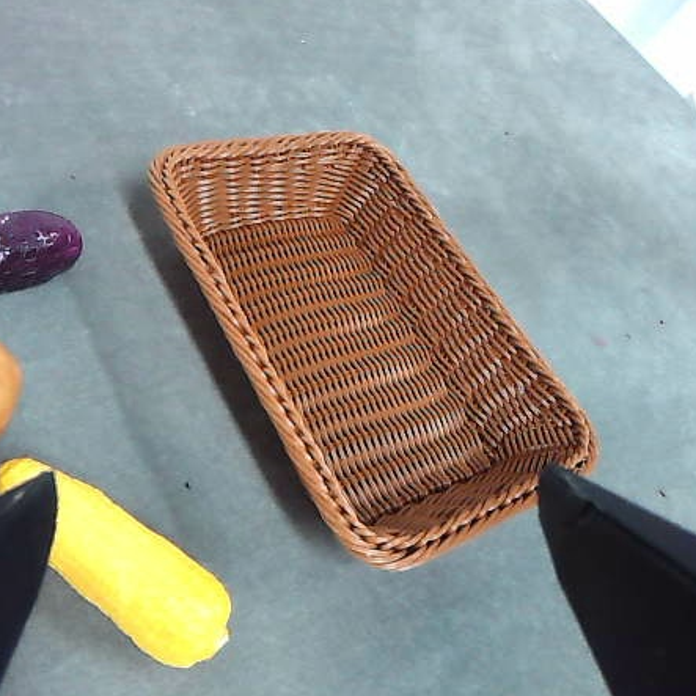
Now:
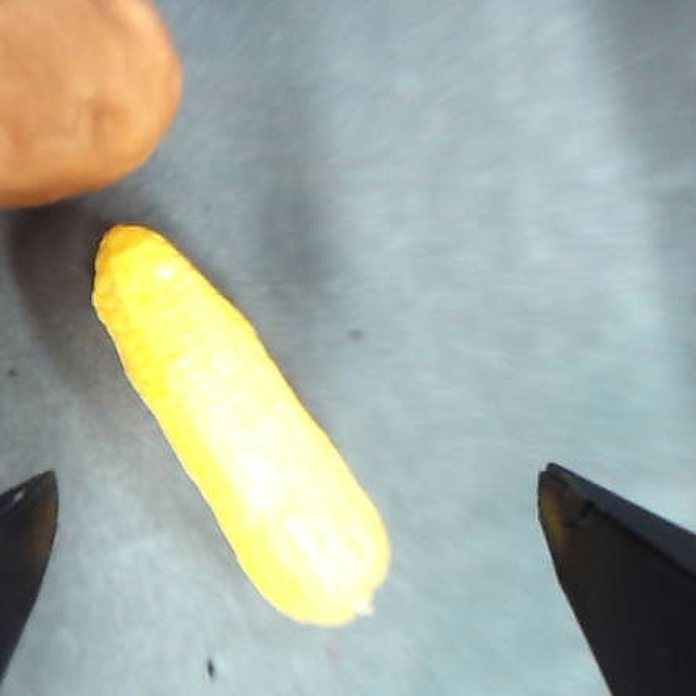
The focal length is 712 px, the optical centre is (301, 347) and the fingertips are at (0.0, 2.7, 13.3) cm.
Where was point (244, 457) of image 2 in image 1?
[110, 561]
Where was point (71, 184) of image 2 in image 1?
out of view
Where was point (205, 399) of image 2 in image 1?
[77, 536]
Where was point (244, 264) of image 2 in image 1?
[97, 465]
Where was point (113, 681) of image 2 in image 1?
out of view
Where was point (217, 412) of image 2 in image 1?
[87, 541]
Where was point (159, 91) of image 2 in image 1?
[5, 376]
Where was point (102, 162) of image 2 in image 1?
out of view
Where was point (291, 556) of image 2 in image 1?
[157, 612]
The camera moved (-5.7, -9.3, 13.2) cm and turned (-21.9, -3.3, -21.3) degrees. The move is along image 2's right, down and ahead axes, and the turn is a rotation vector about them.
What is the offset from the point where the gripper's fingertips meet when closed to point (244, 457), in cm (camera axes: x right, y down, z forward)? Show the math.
Same point in image 1: (110, 561)
Lens distortion: small
Corrected for the turn = (110, 561) rotated by (21.9, 3.3, 21.3) degrees = (144, 214)
Shift in y = 214 - 457 = -243 px
Pixels from centre = 214 - 347 = -133 px
Depth = (focal length × move down - pixels from centre × move ahead) / shift = (712 × (-9.3) - (-133) × 13.2) / (-243) = (-6621.6 - (-1755.6)) / (-243) = -4866 / (-243) = 20.0 cm
Right of the camera = (x - centre x) × depth / focal length = (244 - 301) × 20.0 / 712 = -1.6 cm
Down from the camera = (y - centre y) × depth / focal length = (457 - 347) × 20.0 / 712 = 3.1 cm
From the fingertips = (right, down, depth) - fingertips = (-1.6, 3.1, 20.0) - (0.0, 2.7, 13.3) = (-1.6, 0.4, 6.7) cm
Between the fingers? no
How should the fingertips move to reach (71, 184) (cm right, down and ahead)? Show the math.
Same point in image 1: out of view, so can't triangulate
Depth ≈ 19.6 cm
Right of the camera = (x - centre x) × depth / focal length = (71 - 301) × 19.6 / 712 = -6.3 cm
Down from the camera = (y - centre y) × depth / focal length = (184 - 347) × 19.6 / 712 = -4.5 cm
From the fingertips = (right, down, depth) - fingertips = (-6.3, -4.5, 19.6) - (0.0, 2.7, 13.3) = (-6.3, -7.2, 6.3) cm
Between the fingers? no
